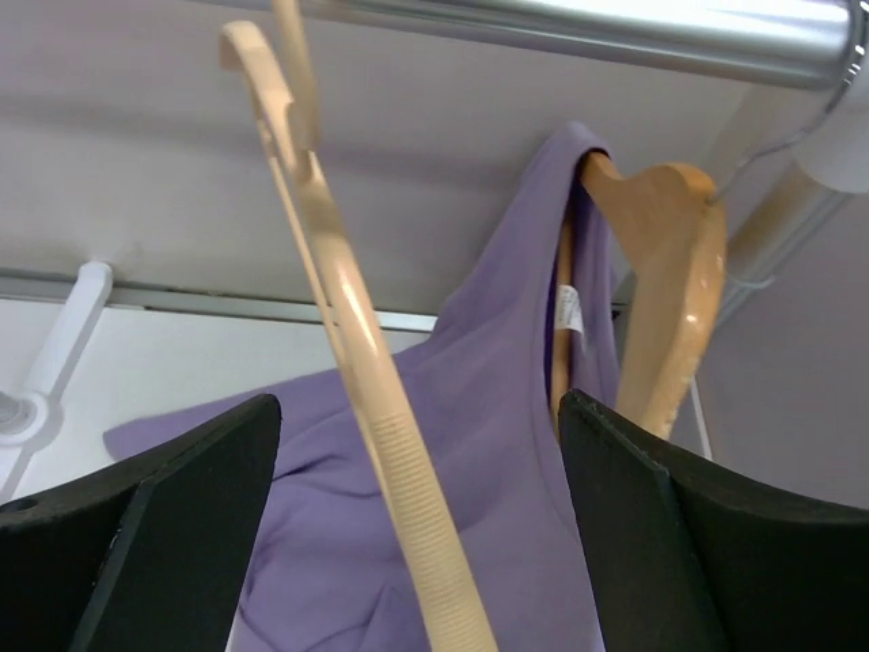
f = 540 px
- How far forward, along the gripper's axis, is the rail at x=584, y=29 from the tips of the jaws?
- 4.7 cm
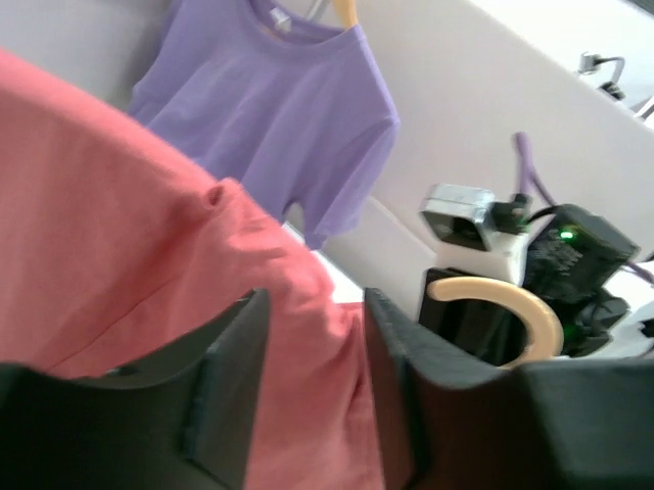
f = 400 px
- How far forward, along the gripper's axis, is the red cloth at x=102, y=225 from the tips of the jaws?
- 3.3 cm
